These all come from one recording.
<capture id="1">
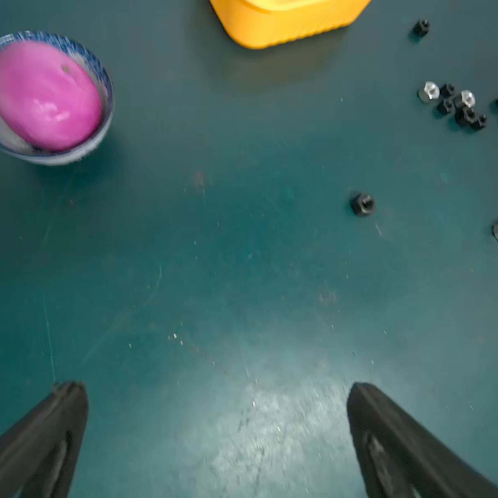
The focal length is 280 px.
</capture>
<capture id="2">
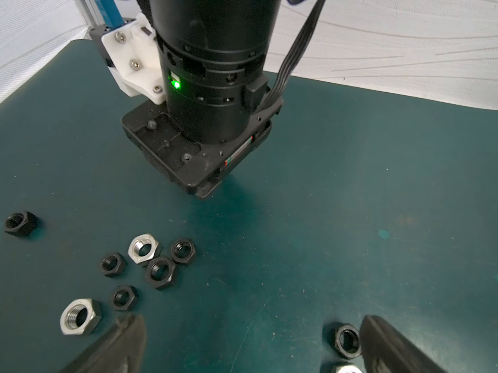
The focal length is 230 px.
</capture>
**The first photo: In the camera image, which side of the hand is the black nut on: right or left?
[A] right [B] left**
A

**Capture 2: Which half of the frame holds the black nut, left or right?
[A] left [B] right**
A

